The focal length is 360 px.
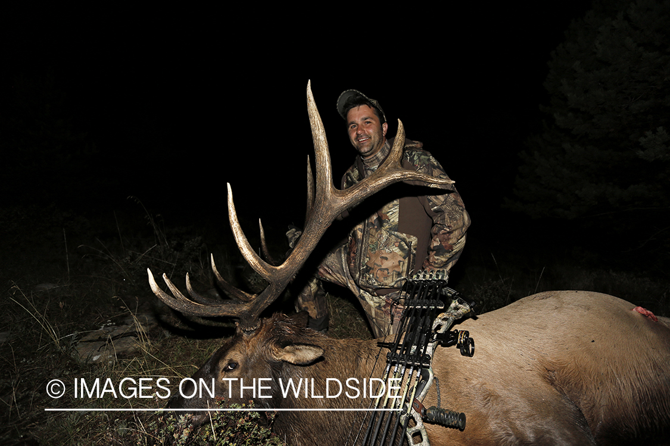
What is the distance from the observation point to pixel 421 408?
1.91m

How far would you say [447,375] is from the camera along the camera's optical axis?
7.26 feet

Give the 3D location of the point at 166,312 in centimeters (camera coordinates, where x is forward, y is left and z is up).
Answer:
(412, 194, -103)

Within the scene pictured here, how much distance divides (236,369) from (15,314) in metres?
3.21

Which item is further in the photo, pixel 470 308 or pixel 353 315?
pixel 353 315

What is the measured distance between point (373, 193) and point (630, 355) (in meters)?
2.07

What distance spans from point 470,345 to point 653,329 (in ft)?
4.93

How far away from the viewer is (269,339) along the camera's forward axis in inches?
96.4

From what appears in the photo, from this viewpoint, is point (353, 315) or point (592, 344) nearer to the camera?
point (592, 344)

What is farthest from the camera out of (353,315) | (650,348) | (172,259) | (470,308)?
(172,259)

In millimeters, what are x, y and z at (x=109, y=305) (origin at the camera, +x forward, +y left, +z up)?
(4203, 2642, -975)

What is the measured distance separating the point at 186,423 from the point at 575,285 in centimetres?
570

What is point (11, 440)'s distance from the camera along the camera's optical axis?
248 cm

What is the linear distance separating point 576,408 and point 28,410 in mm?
3877

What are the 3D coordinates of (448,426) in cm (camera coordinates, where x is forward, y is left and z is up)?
(191, -61, -109)

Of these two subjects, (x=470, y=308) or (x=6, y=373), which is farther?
(x=6, y=373)

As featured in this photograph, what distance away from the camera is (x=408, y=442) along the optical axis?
6.18 feet

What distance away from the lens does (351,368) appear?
96.6 inches

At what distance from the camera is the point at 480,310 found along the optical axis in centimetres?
468

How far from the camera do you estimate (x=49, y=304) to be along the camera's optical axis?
13.5 feet

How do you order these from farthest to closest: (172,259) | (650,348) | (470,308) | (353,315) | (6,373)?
(172,259), (353,315), (6,373), (650,348), (470,308)

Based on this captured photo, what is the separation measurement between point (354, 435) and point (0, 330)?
3.83 meters

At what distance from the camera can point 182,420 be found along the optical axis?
2.04 meters
